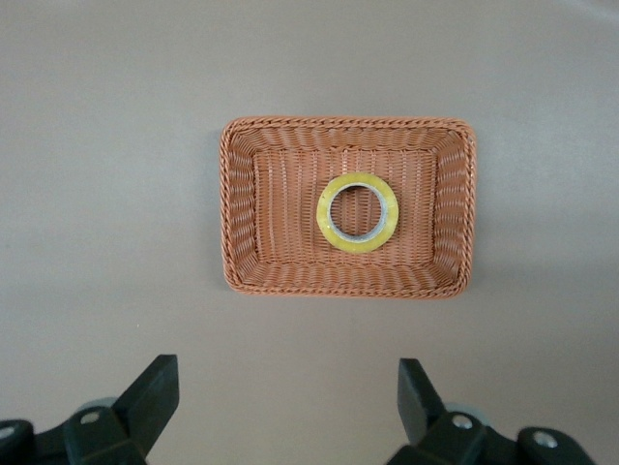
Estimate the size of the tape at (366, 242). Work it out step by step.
Actual span ≈ 11.3 cm
Edges: (357, 172), (357, 253)
Span in pixels = 253 − 172 = 81 px
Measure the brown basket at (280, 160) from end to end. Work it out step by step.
Actual span ≈ 34.3 cm
Edges: (222, 206), (473, 208)
Span in pixels = √((473 − 222)² + (208 − 206)²) = 251 px
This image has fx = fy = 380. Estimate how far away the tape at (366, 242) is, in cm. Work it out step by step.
Distance = focal length × actual span / span in pixels = 380 × 11.3 / 81 = 53.0 cm
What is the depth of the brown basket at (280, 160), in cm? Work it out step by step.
Distance = focal length × actual span / span in pixels = 380 × 34.3 / 251 = 51.9 cm
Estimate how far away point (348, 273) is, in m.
0.566
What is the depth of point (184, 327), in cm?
60.8
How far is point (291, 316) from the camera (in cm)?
59.8
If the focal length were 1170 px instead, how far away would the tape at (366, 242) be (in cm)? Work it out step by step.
Distance = focal length × actual span / span in pixels = 1170 × 11.3 / 81 = 163.2 cm
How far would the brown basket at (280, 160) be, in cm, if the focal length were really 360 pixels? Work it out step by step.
Distance = focal length × actual span / span in pixels = 360 × 34.3 / 251 = 49.2 cm
